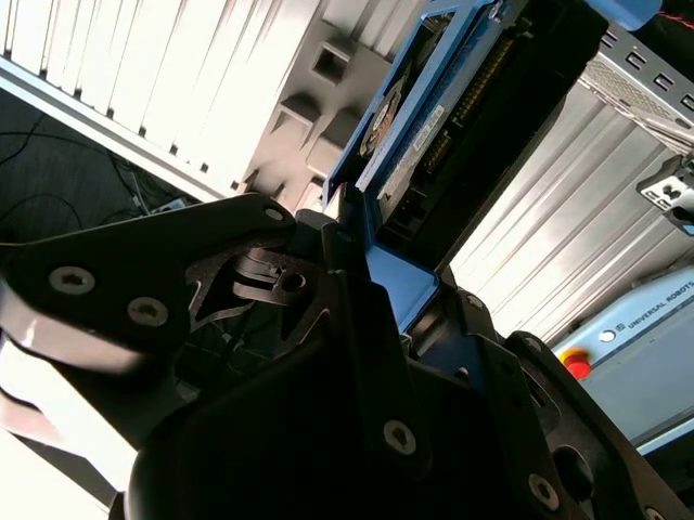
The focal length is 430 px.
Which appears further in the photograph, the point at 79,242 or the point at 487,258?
the point at 487,258

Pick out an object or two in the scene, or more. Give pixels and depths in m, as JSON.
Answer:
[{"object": "disk", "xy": [454, 119], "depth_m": 0.126}]

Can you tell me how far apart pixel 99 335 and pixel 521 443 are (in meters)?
0.073

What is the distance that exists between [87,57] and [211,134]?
0.490 ft

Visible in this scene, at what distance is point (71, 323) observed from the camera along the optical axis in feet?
0.207

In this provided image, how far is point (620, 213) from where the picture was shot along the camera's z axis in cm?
46.8

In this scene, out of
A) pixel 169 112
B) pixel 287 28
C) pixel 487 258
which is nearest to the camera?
pixel 287 28

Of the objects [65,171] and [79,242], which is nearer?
[79,242]

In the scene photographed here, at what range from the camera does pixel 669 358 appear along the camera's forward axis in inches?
20.14

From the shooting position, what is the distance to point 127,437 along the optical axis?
0.206 ft

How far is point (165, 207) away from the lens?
147.0 centimetres

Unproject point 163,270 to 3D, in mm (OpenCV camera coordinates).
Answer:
(-34, 2, 80)

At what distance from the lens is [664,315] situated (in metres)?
0.481

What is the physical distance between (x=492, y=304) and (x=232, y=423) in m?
0.524

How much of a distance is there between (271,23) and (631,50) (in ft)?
1.025

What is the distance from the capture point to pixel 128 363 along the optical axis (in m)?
0.066

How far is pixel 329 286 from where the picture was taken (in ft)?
0.317

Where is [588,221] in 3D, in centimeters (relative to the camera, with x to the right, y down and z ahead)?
(27.2, -4.0, 47.7)
